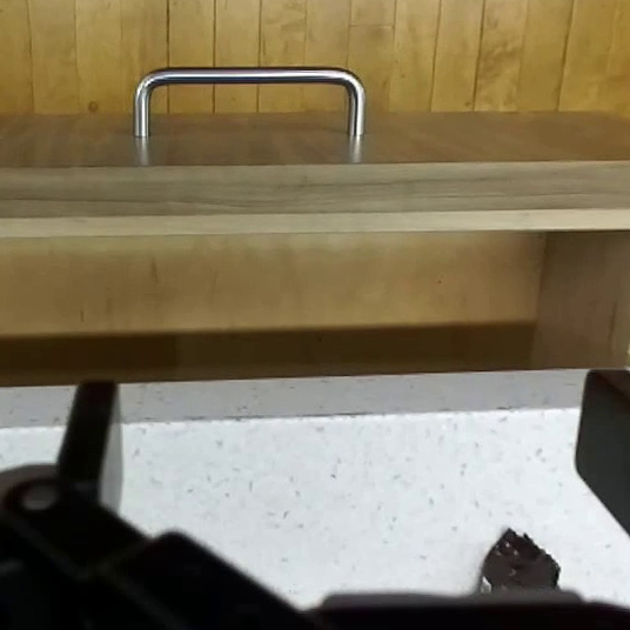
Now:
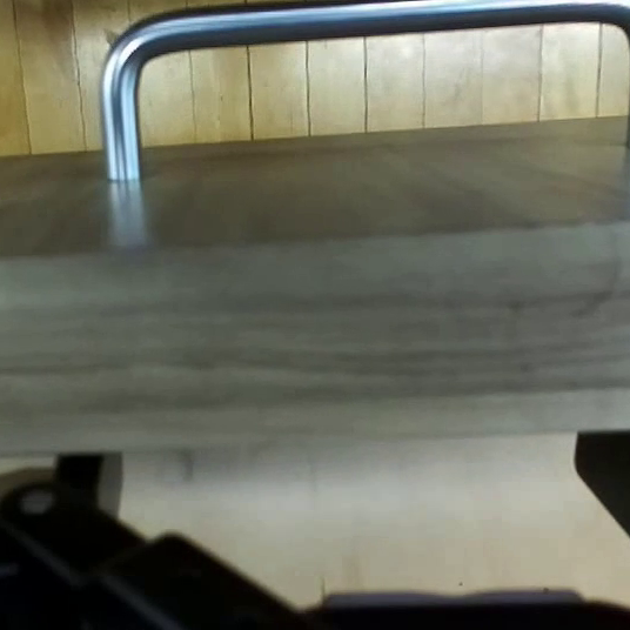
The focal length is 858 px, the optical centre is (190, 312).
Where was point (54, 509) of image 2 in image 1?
on the gripper
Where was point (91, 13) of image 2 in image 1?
out of view
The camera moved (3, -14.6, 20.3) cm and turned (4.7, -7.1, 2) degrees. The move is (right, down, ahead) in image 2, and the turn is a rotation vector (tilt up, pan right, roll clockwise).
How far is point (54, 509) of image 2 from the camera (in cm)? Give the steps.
Match in image 1: it moves with the camera, so can't triangulate
Estimated depth ≈ 11.2 cm
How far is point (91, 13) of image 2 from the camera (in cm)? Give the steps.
Match in image 1: out of view, so can't triangulate
Estimated depth ≈ 86.1 cm
